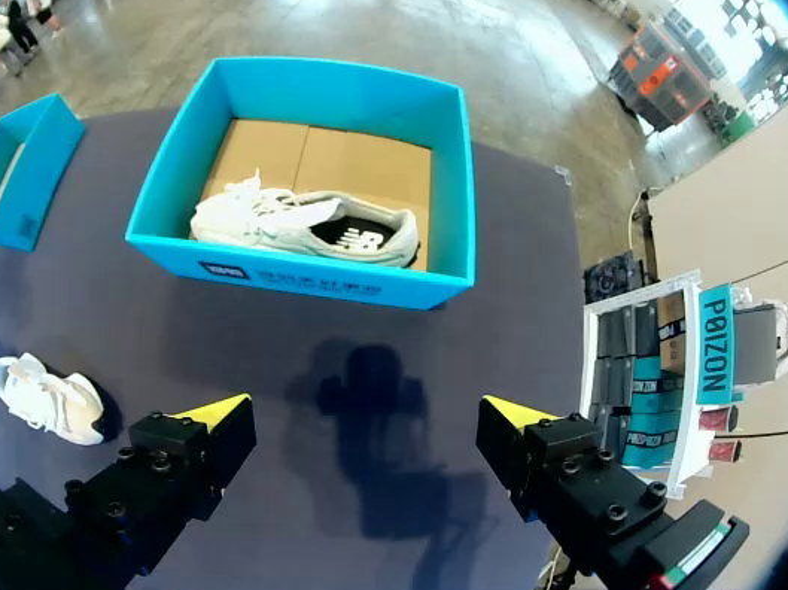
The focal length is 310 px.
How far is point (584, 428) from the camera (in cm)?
7.8
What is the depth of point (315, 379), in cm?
39.0
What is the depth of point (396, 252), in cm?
33.6
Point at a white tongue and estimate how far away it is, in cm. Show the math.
Position in the image: (309, 215)
Edges: (263, 224), (339, 208)
Span in pixels = √((339 - 263)² + (224 - 208)²) = 78 px
Physical span ≈ 8.4 cm
Depth = focal length × physical span / span in pixels = 310 × 8.4 / 78 = 33.4 cm
